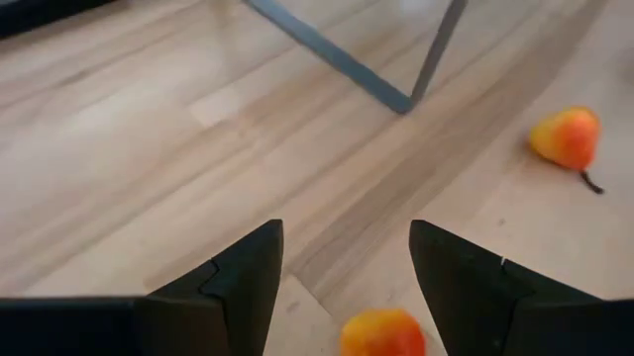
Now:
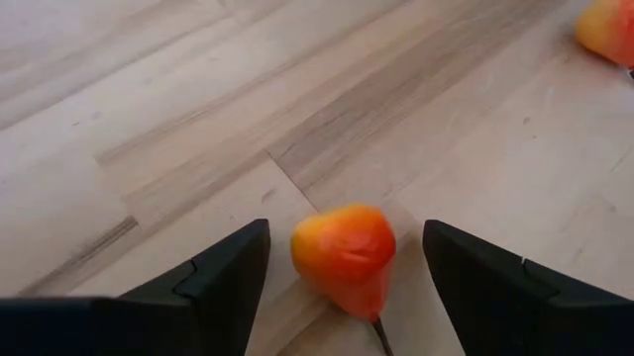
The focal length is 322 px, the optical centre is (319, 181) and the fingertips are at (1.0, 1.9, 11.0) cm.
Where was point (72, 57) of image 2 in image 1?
[124, 191]
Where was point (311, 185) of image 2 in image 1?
[327, 295]
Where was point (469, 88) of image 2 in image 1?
[450, 197]
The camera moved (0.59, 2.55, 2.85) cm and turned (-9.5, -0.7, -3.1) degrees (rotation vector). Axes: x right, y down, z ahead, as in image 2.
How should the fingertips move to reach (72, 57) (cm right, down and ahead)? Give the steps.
Match in image 1: (124, 191)
Lens distortion: small
Corrected for the turn = (124, 191) rotated by (9.5, 0.7, 3.1) degrees = (128, 127)
Shift in y = 127 - 57 = 70 px
Pixels from centre = 127 - 181 = -54 px
Depth = (focal length × move down - pixels from centre × move ahead) / shift = (322 × 2.55 - (-54) × 2.85) / 70 = (821.1 - (-153.9)) / 70 = 975 / 70 = 13.9 cm
Right of the camera = (x - centre x) × depth / focal length = (72 - 319) × 13.9 / 322 = -10.7 cm
Down from the camera = (y - centre y) × depth / focal length = (57 - 181) × 13.9 / 322 = -5.4 cm
Offset = (right, down, depth) - fingertips = (-10.7, -5.4, 13.9) - (1.0, 1.9, 11.0) = (-11.7, -7.3, 2.9) cm
Would the fingertips close on that exact spot? no
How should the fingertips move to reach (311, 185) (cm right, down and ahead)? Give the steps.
Match in image 1: (327, 295)
Lens distortion: small
Corrected for the turn = (327, 295) rotated by (9.5, 0.7, 3.1) degrees = (326, 238)
Shift in y = 238 - 185 = 53 px
Pixels from centre = 238 - 181 = 57 px
Depth = (focal length × move down - pixels from centre × move ahead) / shift = (322 × 2.55 - 57 × 2.85) / 53 = (821.1 - 162.45) / 53 = 658.65 / 53 = 12.4 cm
Right of the camera = (x - centre x) × depth / focal length = (311 - 319) × 12.4 / 322 = -0.3 cm
Down from the camera = (y - centre y) × depth / focal length = (185 - 181) × 12.4 / 322 = 0.2 cm
Offset = (right, down, depth) - fingertips = (-0.3, 0.2, 12.4) - (1.0, 1.9, 11.0) = (-1.3, -1.7, 1.4) cm
Would the fingertips close on that exact spot? no
